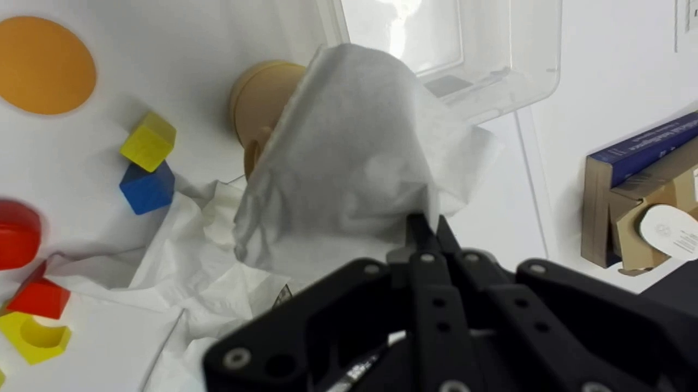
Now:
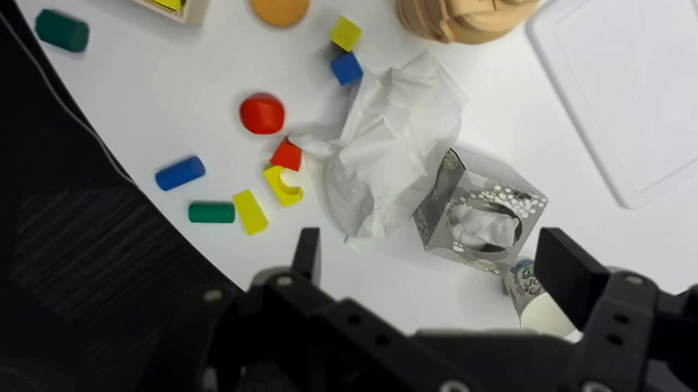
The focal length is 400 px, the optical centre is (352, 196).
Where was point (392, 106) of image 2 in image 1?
[210, 245]
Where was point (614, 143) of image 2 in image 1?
hidden
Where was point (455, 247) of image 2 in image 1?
out of view
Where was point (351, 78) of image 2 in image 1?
[151, 208]
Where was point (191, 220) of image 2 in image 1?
out of view
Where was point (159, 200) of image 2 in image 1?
out of view
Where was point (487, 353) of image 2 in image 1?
on the gripper
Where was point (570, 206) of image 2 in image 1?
hidden
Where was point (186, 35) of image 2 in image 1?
out of view
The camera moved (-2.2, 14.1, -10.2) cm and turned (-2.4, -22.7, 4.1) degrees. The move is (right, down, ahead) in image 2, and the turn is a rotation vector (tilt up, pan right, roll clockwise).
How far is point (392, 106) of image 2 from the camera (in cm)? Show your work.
Match in image 1: (210, 245)
Lens distortion: small
Corrected for the turn = (210, 245) rotated by (2.4, 22.7, -4.1) degrees = (377, 230)
Disparity in y = 230 - 106 = 124 px
Pixels from centre = 230 - 196 = 34 px
Depth = (focal length * move down - pixels from centre * move ahead) / disparity = (400 * 14.1 - 34 * (-10.2)) / 124 = (5640 - (-346.8)) / 124 = 5986.8 / 124 = 48.3 cm
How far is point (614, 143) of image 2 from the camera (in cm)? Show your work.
Match in image 1: hidden, so can't triangulate
Depth: about 57.5 cm
